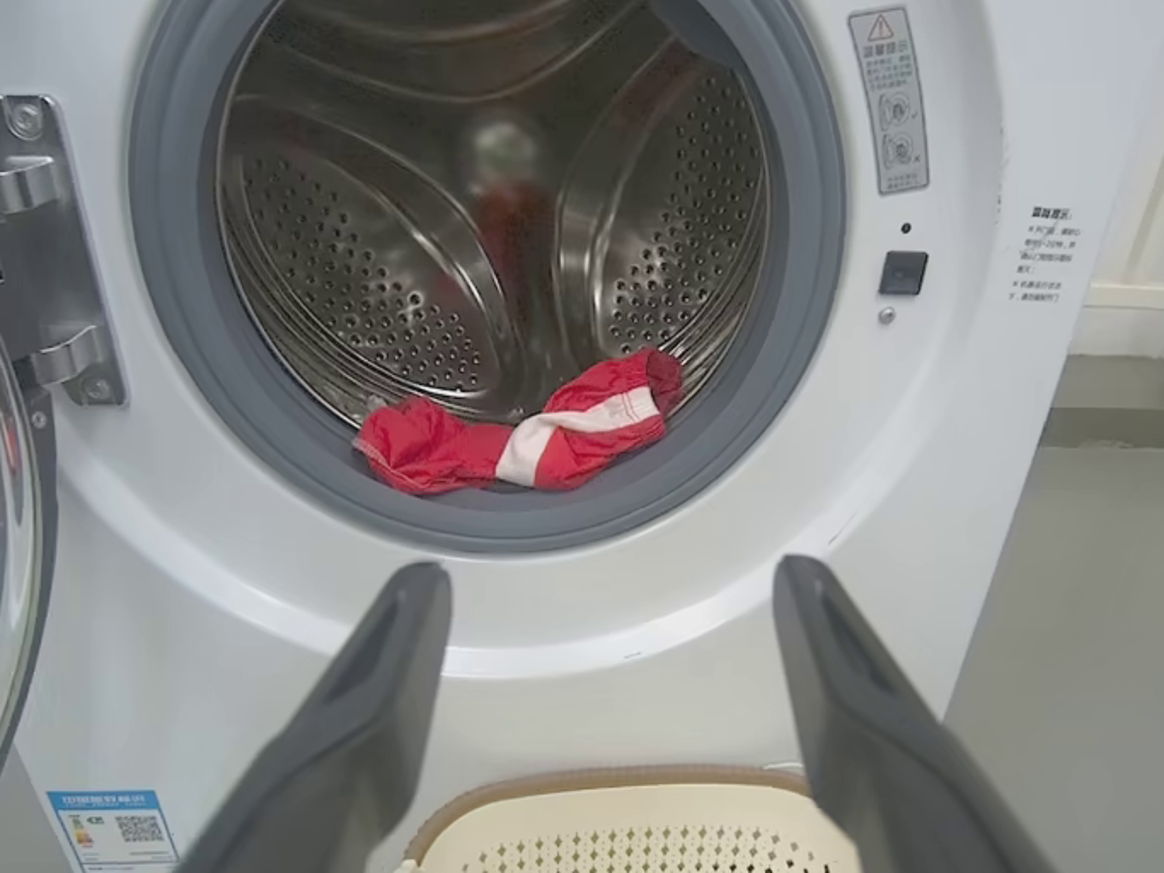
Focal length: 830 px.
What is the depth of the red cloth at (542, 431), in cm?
49.5
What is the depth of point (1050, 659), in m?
0.923
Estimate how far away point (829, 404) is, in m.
0.464
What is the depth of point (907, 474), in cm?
46.8
